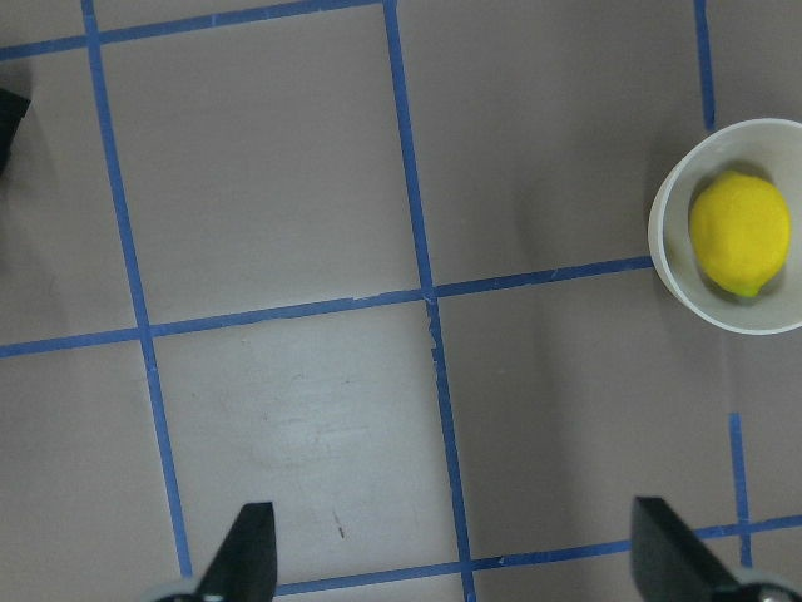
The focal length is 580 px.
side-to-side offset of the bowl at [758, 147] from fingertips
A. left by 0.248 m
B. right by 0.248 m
B
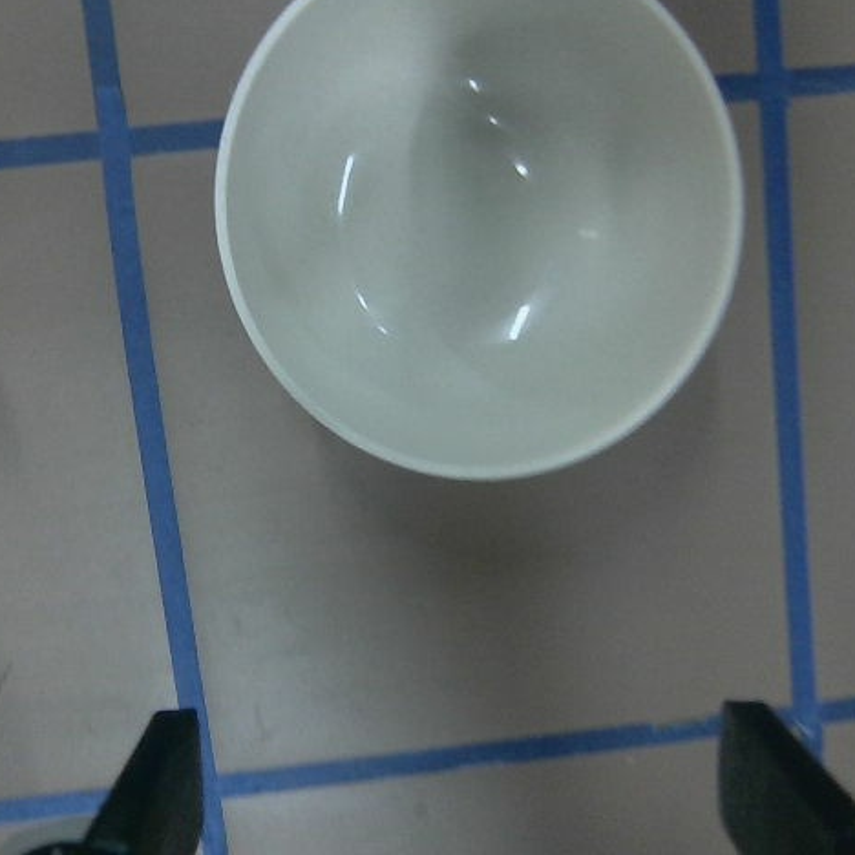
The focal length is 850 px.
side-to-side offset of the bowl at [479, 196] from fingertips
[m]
right by 0.019 m
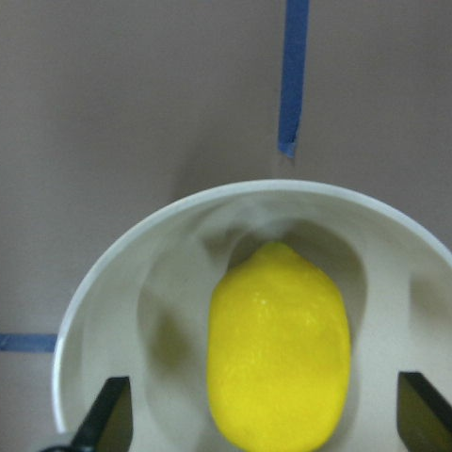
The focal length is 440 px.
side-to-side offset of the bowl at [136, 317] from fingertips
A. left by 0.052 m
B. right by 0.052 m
A
